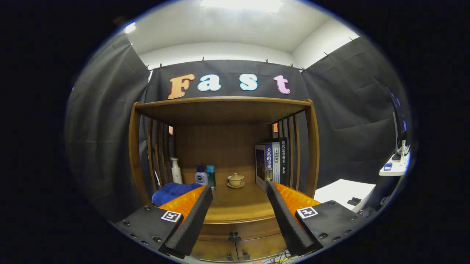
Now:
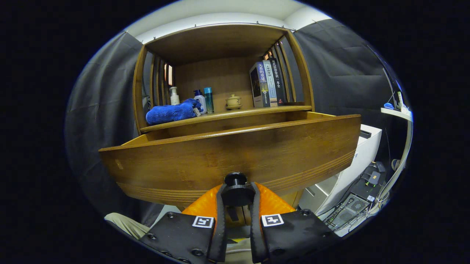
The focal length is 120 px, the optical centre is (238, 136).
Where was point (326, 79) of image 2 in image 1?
[329, 133]
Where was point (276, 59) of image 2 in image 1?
[287, 139]
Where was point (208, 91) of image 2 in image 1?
[211, 170]
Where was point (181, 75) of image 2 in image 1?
[182, 139]
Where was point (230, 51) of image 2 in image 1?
[237, 121]
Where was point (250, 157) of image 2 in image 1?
out of view
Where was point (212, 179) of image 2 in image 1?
out of view
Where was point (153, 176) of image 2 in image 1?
out of view
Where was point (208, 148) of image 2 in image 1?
out of view
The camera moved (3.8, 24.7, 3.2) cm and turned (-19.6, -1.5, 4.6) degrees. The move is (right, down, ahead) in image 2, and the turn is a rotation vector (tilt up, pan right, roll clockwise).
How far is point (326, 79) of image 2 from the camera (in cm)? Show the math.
Match in image 1: (329, 133)
Lens distortion: too large to triangulate
Depth by eye ~ 84.5 cm
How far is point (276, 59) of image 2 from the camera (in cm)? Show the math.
Match in image 1: (287, 139)
Lens distortion: too large to triangulate
Depth by eye ~ 42.8 cm
